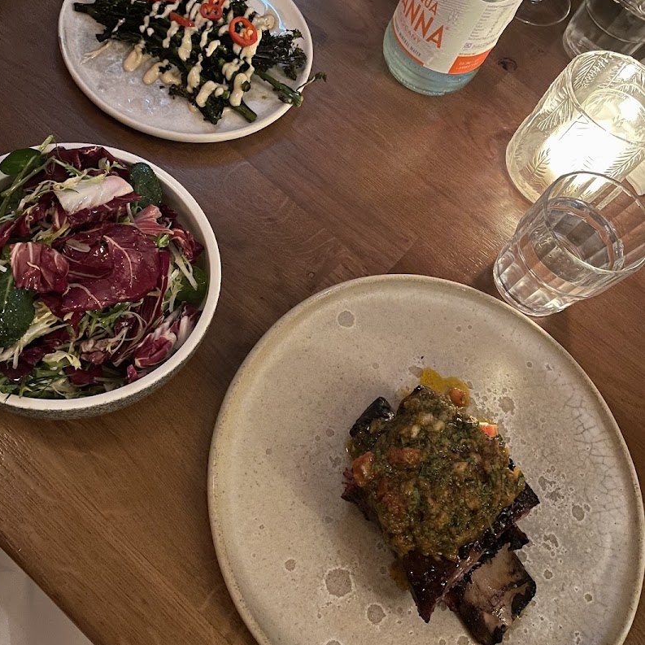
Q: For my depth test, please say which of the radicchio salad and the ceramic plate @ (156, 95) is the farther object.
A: ceramic plate
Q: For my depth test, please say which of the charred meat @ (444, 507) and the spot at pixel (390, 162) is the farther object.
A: spot at pixel (390, 162)
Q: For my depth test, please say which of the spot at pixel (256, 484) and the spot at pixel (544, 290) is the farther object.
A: spot at pixel (544, 290)
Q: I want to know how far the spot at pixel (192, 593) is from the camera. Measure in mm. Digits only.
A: 579
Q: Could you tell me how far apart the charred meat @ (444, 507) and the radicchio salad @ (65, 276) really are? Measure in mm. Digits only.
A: 263
